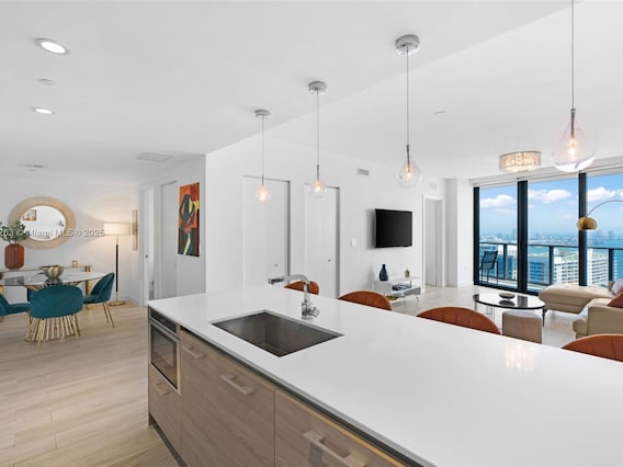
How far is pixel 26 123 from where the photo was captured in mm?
3067

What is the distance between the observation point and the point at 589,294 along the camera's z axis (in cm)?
487

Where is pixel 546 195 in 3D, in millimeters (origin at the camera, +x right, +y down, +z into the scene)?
(4933, -793, 7026)

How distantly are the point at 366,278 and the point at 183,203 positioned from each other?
339 cm

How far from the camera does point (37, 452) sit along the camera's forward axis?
7.12 ft

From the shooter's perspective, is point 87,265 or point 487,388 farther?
point 87,265

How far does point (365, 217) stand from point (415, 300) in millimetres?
1946

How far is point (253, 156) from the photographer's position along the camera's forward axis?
4582 mm

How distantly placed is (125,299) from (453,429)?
7.35 meters

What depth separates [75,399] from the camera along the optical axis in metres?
2.81

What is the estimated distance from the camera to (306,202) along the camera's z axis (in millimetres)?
5204

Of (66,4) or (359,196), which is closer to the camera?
(66,4)

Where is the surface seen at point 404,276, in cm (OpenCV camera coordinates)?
(183, 86, 666)

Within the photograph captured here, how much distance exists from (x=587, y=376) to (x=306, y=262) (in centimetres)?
416

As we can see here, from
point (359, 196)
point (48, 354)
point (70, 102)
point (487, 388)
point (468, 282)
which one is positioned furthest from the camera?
point (468, 282)

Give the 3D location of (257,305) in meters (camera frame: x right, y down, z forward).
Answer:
(-0.37, 0.49, 2.28)

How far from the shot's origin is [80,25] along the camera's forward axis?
1642mm

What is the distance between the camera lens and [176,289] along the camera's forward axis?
5079 mm

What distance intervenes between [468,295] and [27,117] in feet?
24.3

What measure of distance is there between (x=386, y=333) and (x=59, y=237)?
265 inches

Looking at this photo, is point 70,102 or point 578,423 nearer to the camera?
point 578,423

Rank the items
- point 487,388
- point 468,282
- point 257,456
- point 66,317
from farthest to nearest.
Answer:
1. point 468,282
2. point 66,317
3. point 257,456
4. point 487,388

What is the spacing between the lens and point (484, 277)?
27.6 ft
